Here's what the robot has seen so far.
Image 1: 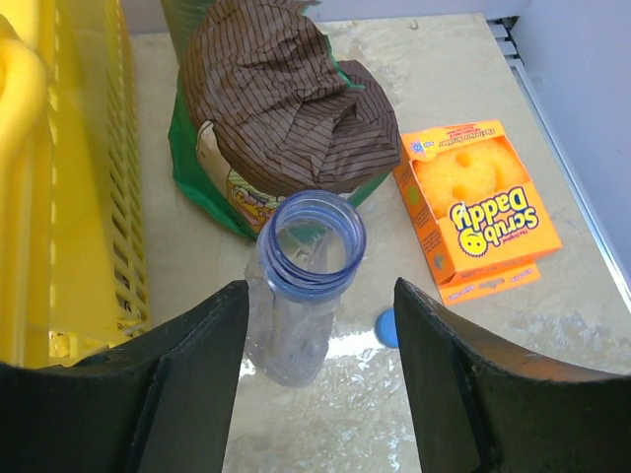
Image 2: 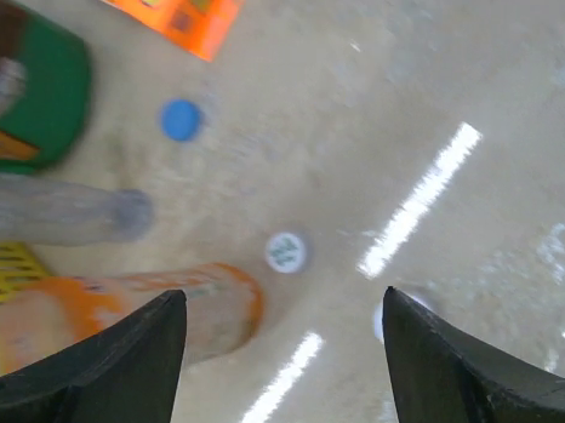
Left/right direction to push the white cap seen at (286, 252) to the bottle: left.
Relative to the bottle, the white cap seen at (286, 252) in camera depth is farther.
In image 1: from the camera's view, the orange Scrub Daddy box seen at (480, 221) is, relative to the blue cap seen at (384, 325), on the right.
